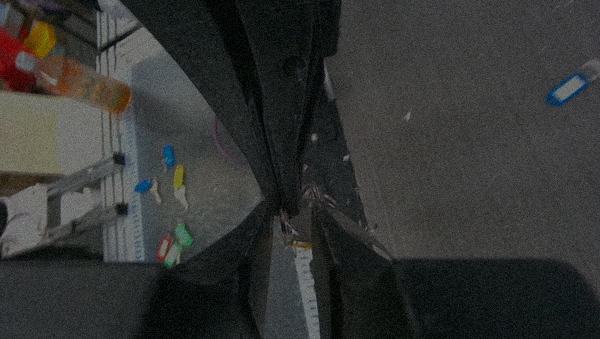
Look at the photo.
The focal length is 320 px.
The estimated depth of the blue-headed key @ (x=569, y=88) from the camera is 0.392m.
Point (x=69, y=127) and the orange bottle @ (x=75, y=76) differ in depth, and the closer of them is the orange bottle @ (x=75, y=76).
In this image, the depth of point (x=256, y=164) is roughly 0.134m.
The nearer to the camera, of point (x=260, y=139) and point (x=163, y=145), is point (x=260, y=139).
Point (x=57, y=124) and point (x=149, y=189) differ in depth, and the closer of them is point (x=149, y=189).
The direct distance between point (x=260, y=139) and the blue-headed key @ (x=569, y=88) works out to 0.448m.
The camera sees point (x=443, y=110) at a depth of 0.454m.
